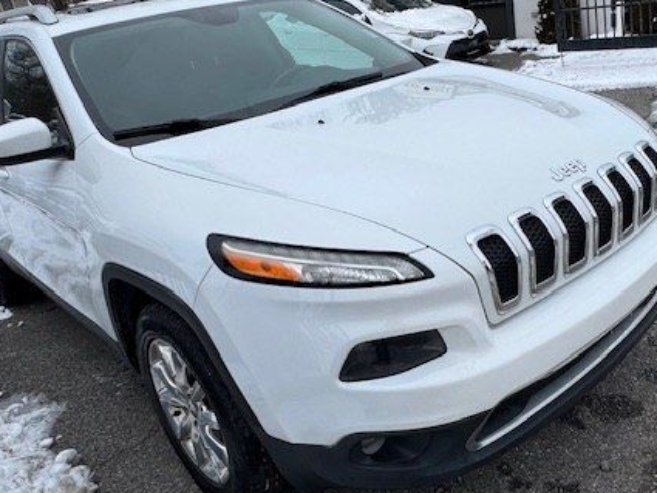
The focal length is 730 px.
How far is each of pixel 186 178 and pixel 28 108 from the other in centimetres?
135

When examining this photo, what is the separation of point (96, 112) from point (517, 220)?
1628 mm

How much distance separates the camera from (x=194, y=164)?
2389 millimetres

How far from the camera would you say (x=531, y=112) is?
2.65 metres

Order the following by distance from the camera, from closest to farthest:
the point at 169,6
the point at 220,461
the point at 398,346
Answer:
the point at 398,346
the point at 220,461
the point at 169,6

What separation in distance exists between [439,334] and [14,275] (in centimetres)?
340

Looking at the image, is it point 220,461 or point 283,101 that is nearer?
point 220,461

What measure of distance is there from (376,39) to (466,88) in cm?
85

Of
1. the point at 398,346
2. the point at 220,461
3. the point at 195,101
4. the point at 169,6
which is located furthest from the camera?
the point at 169,6

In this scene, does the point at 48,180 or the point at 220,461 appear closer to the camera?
the point at 220,461

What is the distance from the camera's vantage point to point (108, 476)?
9.63 feet

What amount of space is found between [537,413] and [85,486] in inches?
69.1

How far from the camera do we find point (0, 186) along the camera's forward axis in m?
3.68

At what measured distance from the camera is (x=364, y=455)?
2031mm

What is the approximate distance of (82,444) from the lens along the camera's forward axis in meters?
3.18

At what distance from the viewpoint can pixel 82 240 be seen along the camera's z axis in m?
2.75

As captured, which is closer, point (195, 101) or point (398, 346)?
point (398, 346)

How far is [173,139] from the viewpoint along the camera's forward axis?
8.57ft

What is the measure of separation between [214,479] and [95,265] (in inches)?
34.3

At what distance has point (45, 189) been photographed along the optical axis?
300cm

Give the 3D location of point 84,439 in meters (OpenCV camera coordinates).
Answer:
(-1.04, 0.82, 3.21)

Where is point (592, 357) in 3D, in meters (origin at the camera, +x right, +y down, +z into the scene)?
(0.83, 0.35, 2.24)

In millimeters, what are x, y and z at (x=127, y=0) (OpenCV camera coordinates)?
(-1027, -1263, 3800)
